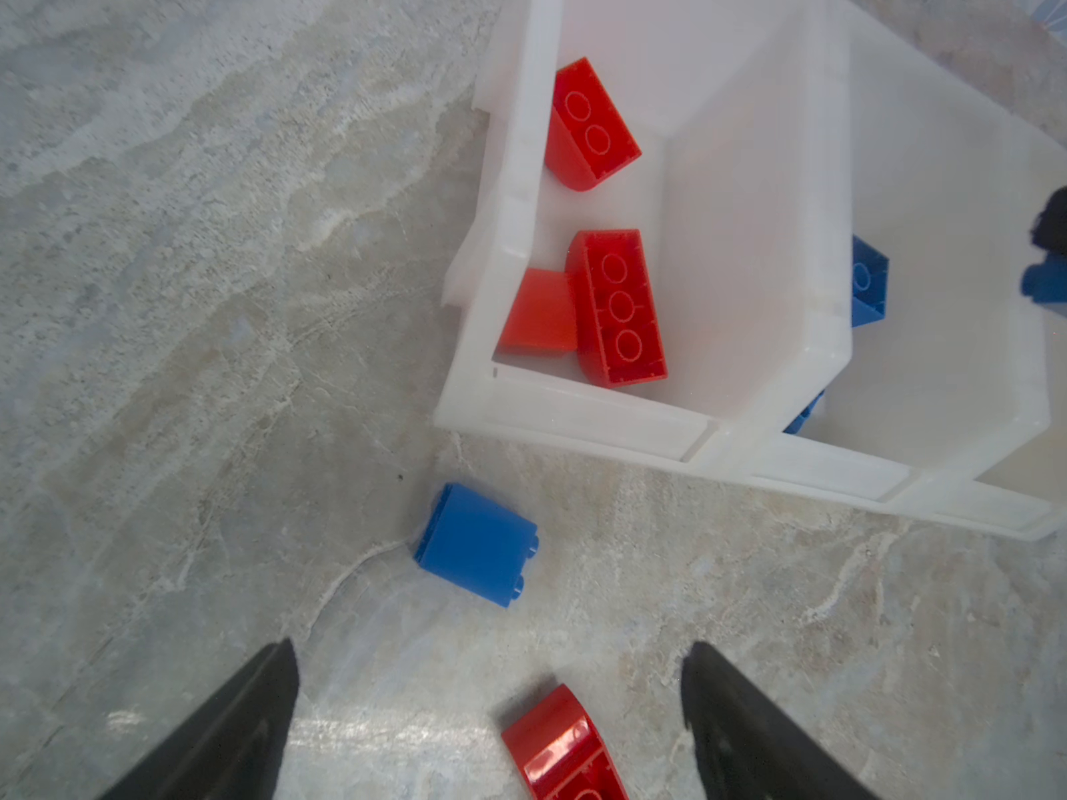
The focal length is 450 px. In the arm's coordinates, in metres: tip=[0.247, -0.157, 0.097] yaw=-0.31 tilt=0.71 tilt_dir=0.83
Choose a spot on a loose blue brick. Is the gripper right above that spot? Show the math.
Loose blue brick: pixel (475, 544)
Where the gripper would land: (416, 580)
Error right in the image ≈ 0.019 m
Error up in the image ≈ 0.014 m
Image right, in the arm's axes = (cos(yaw), sin(yaw)) = (cos(-0.31), sin(-0.31)) = (0.952, -0.305)
Image up, in the arm's axes = (-sin(yaw), cos(yaw)) = (0.305, 0.952)
Move = error right × image right + error up × image up = 0.019 × (0.952, -0.305) + 0.014 × (0.305, 0.952) = (0.022, 0.008) m
Goal = tip + move = (0.247, -0.157) + (0.022, 0.008) = (0.269, -0.149) m
Distance to move = √(0.022² + 0.008²) = 0.023 m
Lined up (within 0.02 m)? 0.023 ≥ 0.02, so no
